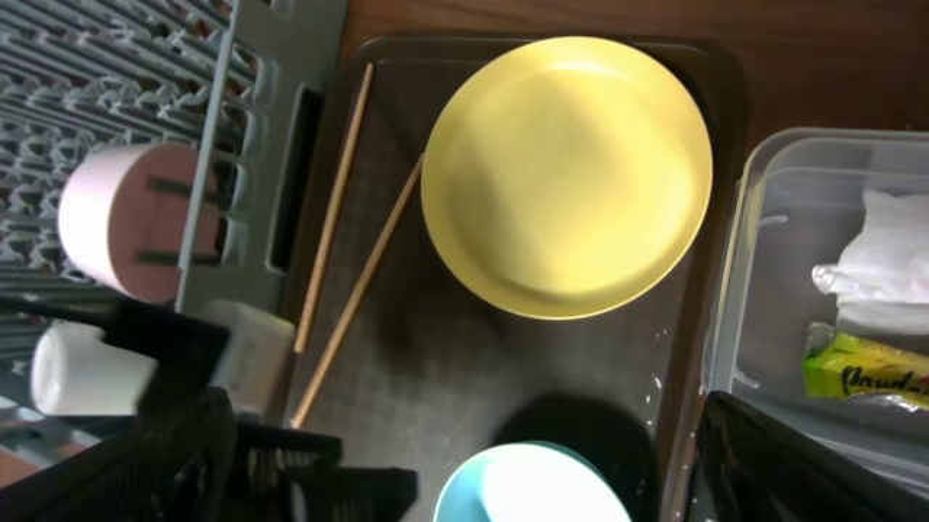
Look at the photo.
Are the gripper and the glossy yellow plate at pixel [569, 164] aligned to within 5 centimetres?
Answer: no
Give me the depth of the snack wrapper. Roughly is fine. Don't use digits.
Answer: twenty-five centimetres
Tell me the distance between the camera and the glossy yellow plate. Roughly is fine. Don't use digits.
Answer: thirty-two centimetres
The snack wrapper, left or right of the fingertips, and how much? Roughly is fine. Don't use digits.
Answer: right: twenty-one centimetres
